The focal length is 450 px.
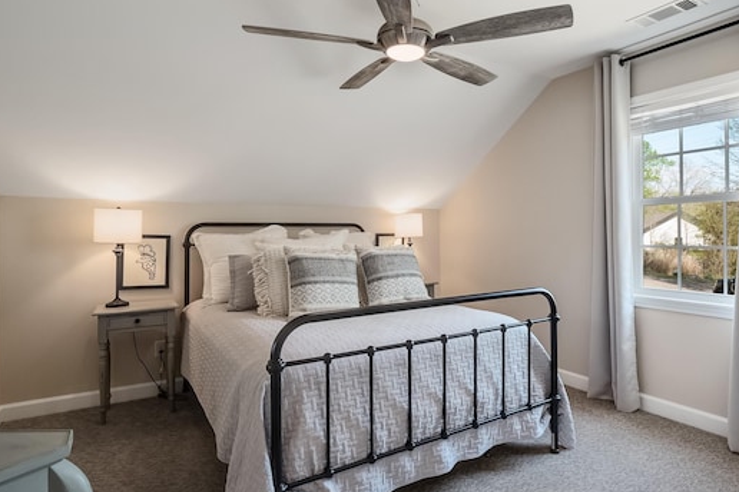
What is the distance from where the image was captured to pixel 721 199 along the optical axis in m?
2.60

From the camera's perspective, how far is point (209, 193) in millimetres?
3492

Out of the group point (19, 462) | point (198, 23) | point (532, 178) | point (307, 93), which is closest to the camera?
point (19, 462)

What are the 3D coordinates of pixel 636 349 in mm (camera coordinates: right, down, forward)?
(1801, 697, 2977)

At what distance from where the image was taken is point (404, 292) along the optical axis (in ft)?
9.89

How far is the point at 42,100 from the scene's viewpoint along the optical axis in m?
2.53

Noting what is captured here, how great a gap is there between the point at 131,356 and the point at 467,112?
120 inches

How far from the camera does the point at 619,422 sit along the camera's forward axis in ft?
9.03

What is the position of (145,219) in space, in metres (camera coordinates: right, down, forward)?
(-1.58, -0.19, 3.33)

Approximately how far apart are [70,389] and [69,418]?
225mm

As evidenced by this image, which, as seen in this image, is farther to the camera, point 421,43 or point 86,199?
point 86,199

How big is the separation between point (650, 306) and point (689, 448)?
87 cm

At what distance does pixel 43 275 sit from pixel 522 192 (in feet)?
11.4

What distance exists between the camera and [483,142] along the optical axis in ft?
12.8

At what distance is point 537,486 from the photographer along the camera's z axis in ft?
6.81

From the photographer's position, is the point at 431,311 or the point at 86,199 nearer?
the point at 431,311

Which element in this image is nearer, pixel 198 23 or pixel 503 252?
pixel 198 23

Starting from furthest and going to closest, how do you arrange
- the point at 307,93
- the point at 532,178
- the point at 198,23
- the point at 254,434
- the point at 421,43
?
1. the point at 532,178
2. the point at 307,93
3. the point at 198,23
4. the point at 421,43
5. the point at 254,434

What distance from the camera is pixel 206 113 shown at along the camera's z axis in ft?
9.57

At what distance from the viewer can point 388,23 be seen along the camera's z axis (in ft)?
6.25

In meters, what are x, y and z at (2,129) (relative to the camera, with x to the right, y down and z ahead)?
(-2.04, -0.66, 2.64)

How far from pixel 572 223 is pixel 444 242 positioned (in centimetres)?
152

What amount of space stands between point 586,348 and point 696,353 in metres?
0.73
